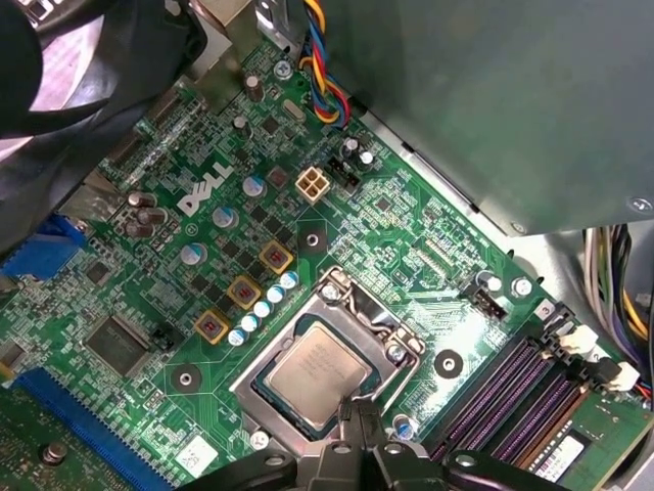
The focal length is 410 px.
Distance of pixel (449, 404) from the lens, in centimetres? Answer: ~16.6 centimetres
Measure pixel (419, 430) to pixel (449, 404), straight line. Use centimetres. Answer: ~1.6 centimetres
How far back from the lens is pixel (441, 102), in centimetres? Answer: ~13.0 centimetres
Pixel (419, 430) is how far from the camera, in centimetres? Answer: ~16.5 centimetres
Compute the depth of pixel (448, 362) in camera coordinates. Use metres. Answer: ~0.166 metres
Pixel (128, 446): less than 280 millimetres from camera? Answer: Yes
